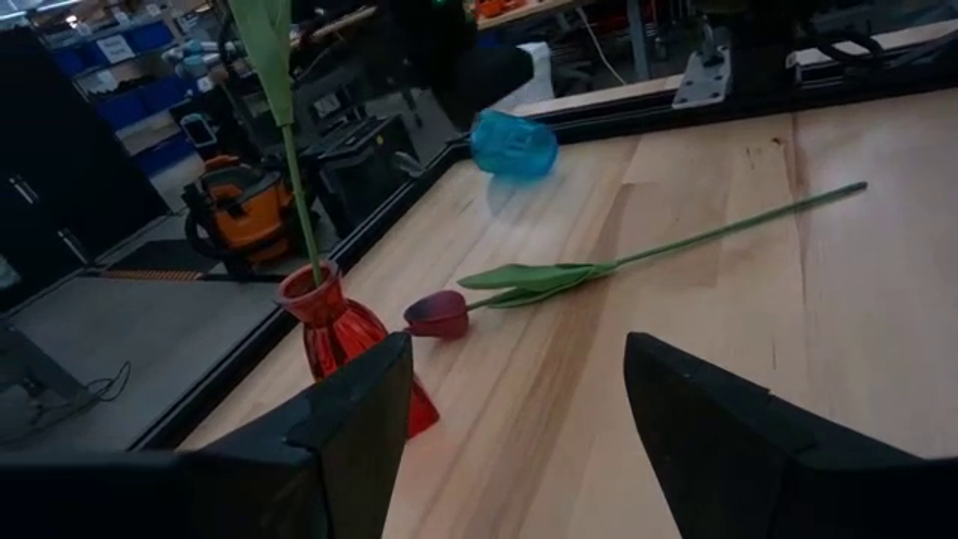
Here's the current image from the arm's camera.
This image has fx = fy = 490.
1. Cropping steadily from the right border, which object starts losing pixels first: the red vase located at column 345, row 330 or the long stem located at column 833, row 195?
the long stem
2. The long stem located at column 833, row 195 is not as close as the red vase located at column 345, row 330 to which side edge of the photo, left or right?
left
